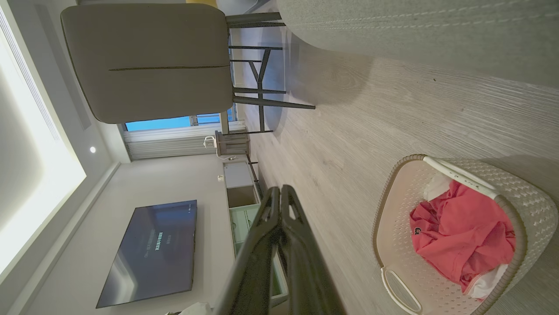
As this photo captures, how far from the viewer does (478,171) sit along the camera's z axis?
0.36 meters

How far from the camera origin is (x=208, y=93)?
938 millimetres

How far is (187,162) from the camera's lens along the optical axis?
12.120ft

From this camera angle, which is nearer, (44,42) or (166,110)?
(166,110)

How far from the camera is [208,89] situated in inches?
36.50

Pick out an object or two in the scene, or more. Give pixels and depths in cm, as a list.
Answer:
- wall TV (153, 249): 209.0 cm

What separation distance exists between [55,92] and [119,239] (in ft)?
6.34

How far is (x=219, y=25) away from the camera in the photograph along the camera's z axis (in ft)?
2.84

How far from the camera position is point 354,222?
85.6 cm

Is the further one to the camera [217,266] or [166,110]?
[217,266]

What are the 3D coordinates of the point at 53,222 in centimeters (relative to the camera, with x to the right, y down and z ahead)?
(-252.7, 75.4, 231.2)

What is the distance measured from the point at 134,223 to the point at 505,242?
9.567ft

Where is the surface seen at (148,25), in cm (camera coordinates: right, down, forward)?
(-46.7, -46.4, 75.8)

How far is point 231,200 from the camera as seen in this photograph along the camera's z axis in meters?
2.60

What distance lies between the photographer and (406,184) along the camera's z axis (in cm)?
45.9

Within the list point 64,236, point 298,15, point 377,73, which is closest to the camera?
point 298,15

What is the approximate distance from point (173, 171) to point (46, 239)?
63.69 inches

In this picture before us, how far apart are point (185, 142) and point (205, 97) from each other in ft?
10.03
